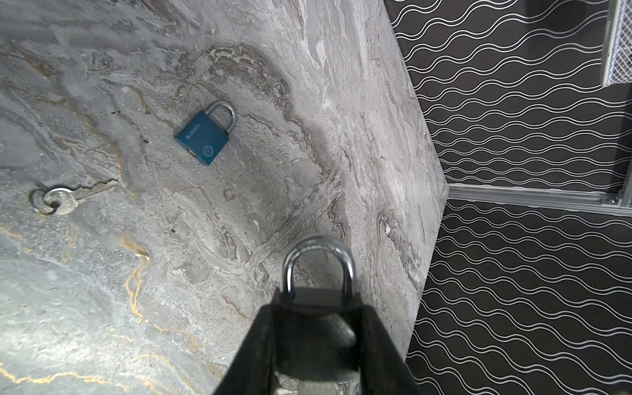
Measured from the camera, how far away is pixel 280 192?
322 millimetres

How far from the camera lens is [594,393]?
491mm

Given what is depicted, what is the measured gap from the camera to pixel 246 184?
0.938 ft

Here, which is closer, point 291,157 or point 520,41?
point 291,157

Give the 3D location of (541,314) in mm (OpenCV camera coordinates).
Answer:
(521, 251, 589)

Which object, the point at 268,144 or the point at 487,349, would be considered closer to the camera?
the point at 268,144

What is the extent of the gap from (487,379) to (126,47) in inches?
32.68

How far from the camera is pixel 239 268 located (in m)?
0.29

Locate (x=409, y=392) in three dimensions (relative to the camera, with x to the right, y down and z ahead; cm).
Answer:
(2.1, 4.1, 5.9)

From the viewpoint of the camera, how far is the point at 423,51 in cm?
54.2

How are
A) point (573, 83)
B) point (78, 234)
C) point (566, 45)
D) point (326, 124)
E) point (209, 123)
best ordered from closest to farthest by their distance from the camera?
point (78, 234) → point (209, 123) → point (326, 124) → point (566, 45) → point (573, 83)

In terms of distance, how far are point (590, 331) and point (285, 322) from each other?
0.77 metres

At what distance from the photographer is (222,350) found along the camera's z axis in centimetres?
28.8

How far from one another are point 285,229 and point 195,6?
0.25 meters

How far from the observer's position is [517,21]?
0.43 m

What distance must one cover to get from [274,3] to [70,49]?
0.685 ft

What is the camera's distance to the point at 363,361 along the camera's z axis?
0.267ft

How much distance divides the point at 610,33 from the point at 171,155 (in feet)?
1.73

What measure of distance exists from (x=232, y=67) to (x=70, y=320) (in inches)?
9.60

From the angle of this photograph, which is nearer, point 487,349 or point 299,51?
point 299,51

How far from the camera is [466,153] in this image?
72.5 centimetres

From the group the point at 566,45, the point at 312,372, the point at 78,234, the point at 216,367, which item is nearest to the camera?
the point at 312,372

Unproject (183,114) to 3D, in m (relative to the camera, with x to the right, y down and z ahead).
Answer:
(-0.125, -0.073, 0.230)
